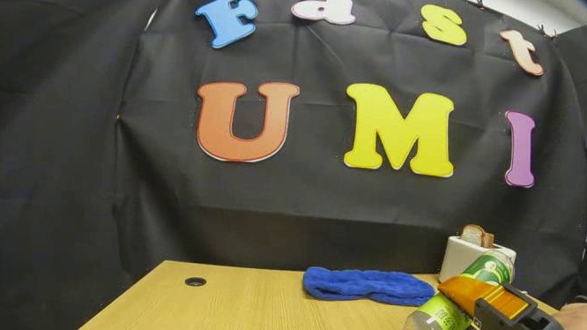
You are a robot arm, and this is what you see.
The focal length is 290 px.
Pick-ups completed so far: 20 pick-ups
> Tell me the distance between the camera and the surface at (428, 124). Report lengths in centimeters.
79.2 cm.
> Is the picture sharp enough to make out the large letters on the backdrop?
Yes, the large letters are clear enough to read easily.
> Given 100 cm, is the white toaster seen at (473, 250) nearer the camera than that?
Yes.
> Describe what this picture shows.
A gripper holds a green container near a wooden table with a folded blue cloth and a white toaster, in front of a black backdrop with colourful letters.
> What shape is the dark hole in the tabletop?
The dark hole looks oval from this angle.
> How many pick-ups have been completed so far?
So far, 20 pick-ups have been completed.
